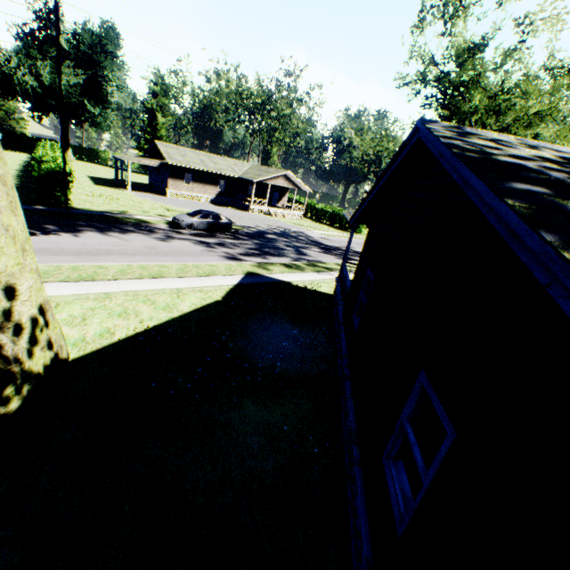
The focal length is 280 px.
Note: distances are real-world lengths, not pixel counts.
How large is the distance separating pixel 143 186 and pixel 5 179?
146ft

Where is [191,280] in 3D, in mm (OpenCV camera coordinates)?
(-4475, -236, 13703)

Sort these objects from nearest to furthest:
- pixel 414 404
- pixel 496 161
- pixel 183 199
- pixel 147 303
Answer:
pixel 496 161 → pixel 414 404 → pixel 147 303 → pixel 183 199

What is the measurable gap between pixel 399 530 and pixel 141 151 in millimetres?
75638

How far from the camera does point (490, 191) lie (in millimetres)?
2053

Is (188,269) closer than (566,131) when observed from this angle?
Yes

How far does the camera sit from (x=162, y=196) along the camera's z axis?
1516 inches

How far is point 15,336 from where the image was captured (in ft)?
17.7

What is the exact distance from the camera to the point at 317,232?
36.0m

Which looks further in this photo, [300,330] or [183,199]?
[183,199]

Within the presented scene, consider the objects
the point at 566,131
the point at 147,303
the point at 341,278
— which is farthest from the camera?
the point at 566,131

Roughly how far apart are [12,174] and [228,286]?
111 ft

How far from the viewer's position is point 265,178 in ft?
131

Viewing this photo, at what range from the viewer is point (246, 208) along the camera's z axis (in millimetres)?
44719

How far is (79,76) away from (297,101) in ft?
137

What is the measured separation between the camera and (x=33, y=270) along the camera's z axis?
5.89 metres

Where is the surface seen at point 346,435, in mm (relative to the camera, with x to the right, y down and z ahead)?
(1417, 3455, 6523)

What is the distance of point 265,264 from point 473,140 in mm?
15294

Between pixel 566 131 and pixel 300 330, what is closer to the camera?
pixel 300 330

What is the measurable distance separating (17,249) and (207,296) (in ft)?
24.7

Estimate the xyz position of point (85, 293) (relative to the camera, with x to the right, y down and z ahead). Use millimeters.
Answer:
(-7355, 311, 10484)

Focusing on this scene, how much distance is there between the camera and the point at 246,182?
44250 mm

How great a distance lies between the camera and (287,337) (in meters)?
10.8
